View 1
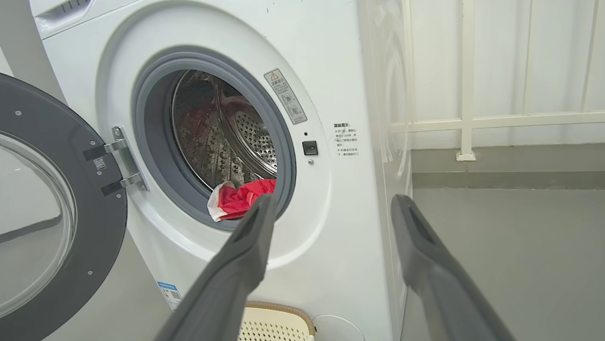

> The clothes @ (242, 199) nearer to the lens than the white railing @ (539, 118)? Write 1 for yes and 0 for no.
1
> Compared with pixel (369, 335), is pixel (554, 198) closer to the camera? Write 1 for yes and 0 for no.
0
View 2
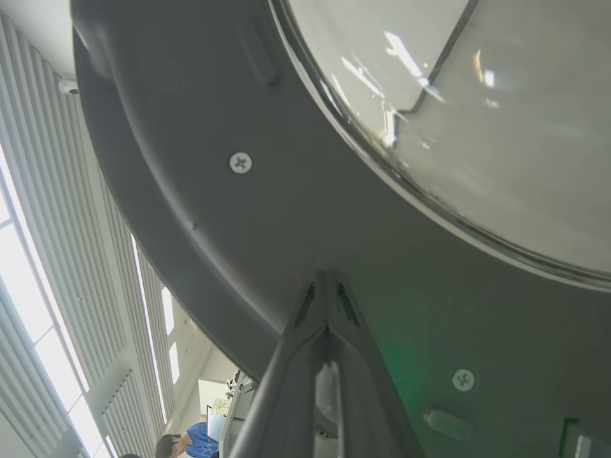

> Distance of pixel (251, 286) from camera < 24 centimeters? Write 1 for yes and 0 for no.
1
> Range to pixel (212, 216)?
12.1 centimeters.
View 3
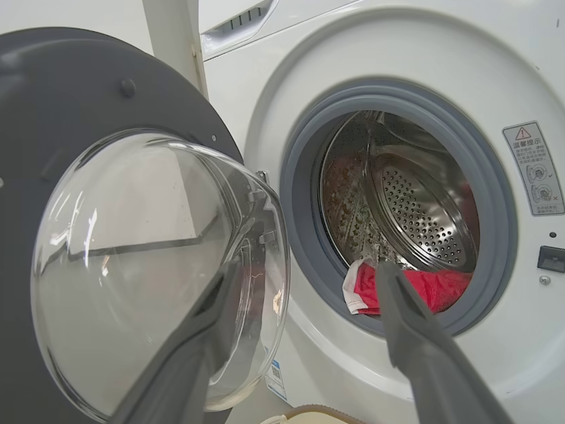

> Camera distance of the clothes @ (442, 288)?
41.7 centimeters.
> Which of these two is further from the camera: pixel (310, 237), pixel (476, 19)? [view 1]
Pixel (476, 19).
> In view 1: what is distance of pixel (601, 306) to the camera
54.5 centimeters.
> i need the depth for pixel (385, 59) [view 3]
32.7 centimeters.
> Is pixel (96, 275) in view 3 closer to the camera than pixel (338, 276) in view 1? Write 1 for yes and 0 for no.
1
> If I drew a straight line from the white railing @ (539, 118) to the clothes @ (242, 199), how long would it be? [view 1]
100.4 centimeters.
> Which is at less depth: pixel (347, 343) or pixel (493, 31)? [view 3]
Pixel (493, 31).
